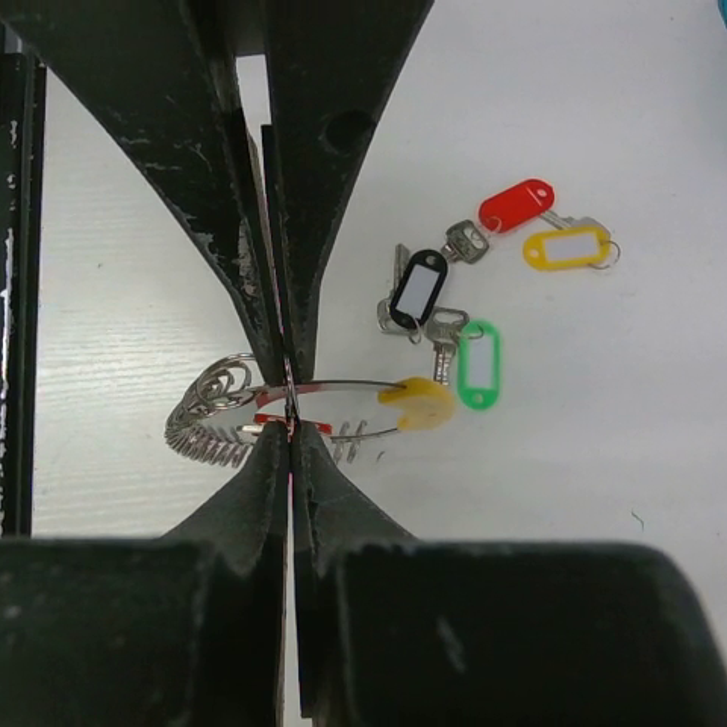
<question>To centre the yellow-tagged key near (577,246) by trimming the frame, which side should I trim, left or right?</question>
<answer>left</answer>
<question>To get the green tag near (479,349) out of the picture by the shortest sideways route, do I slide it right or left?</question>
<answer>right</answer>
<question>The yellow-tagged key near (577,246) lands on which side, left or right, if the image is flipped side-to-side?</question>
<answer>left</answer>
